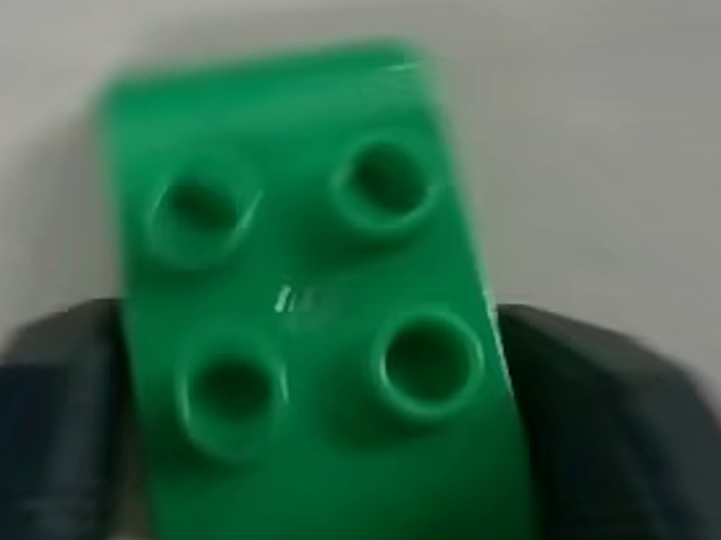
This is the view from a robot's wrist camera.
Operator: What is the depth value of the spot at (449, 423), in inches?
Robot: 3.4 inches
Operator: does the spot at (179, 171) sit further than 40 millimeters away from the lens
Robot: yes
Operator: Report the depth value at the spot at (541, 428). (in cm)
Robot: 8.9 centimeters
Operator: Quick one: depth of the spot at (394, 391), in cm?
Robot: 8.4 centimeters
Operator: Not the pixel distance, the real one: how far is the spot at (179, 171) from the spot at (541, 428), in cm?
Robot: 3.8 centimeters
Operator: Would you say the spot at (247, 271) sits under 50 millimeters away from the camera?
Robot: no
